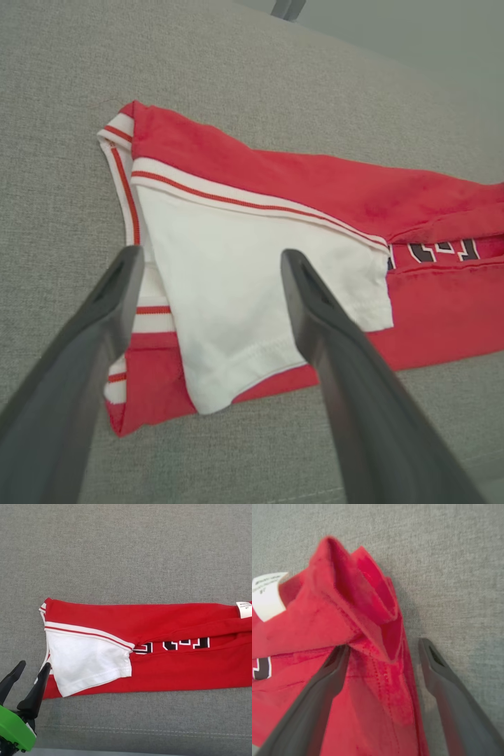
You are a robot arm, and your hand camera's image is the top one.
Point 318,173 and the sleeve near 232,280 differ in depth, and the closer of them is the sleeve near 232,280.
The distance of point 318,173 from the sleeve near 232,280 is about 0.116 m.
From the lens, point 283,486 is about 0.189 m away.
The distance between the lens and point 3,201 is 0.160 m.
In the depth comparison of point 402,43 and point 45,223, the closer one is point 45,223.
From the viewpoint of this photo, point 492,468 is 0.269 m away.
Point 402,192 has a depth from the camera of 0.285 m.
